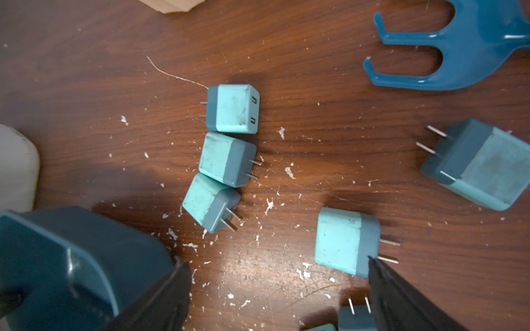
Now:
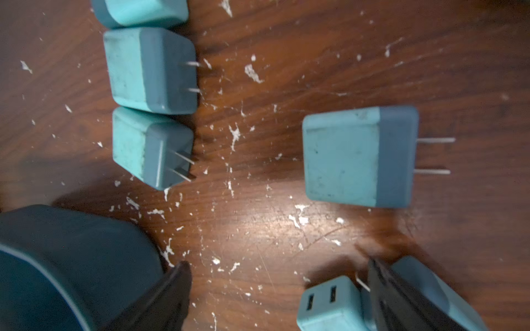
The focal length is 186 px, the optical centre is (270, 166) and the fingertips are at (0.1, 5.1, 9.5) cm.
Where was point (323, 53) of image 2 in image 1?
[334, 174]
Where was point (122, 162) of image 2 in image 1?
[189, 209]
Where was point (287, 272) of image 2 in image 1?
[287, 315]
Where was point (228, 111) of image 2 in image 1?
[269, 189]
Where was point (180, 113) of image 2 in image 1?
[239, 186]
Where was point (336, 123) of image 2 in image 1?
[337, 222]
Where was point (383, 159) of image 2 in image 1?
[361, 248]
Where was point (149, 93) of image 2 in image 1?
[226, 174]
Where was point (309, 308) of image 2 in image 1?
out of view
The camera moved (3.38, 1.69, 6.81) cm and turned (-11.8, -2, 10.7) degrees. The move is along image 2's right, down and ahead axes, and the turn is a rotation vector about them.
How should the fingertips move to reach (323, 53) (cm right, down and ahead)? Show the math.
Match in image 1: (334, 174)
Lens distortion: small, but non-square pixels can throw off triangulation
Estimated depth ≈ 9.9 cm
Right of the camera ≈ 2.8 cm
Down from the camera ≈ -5.7 cm
From the fingertips = (right, down, depth) − fingertips = (2.8, -5.7, 9.9) − (0.1, 5.1, 9.5) = (2.7, -10.8, 0.4) cm
Between the fingers? no
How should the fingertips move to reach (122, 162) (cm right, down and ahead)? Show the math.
Match in image 1: (189, 209)
Lens distortion: small
Corrected for the turn = (189, 209) rotated by (11.8, 2, -10.7) degrees = (205, 183)
Disparity in x = 205 − 122 = 83 px
Pixels from centre = 205 − 270 = -65 px
Depth = (focal length × move right − pixels from centre × move ahead) / disparity = (186 × 3.38 − (-65) × 6.81) / 83 = (628.68 − (-442.65)) / 83 = 1071.33 / 83 = 12.9 cm
Right of the camera = (x − centre x) × depth / focal length = (122 − 270) × 12.9 / 186 = -10.3 cm
Down from the camera = (y − centre y) × depth / focal length = (162 − 166) × 12.9 / 186 = -0.3 cm
From the fingertips = (right, down, depth) − fingertips = (-10.3, -0.3, 12.9) − (0.1, 5.1, 9.5) = (-10.4, -5.4, 3.4) cm
Between the fingers? no
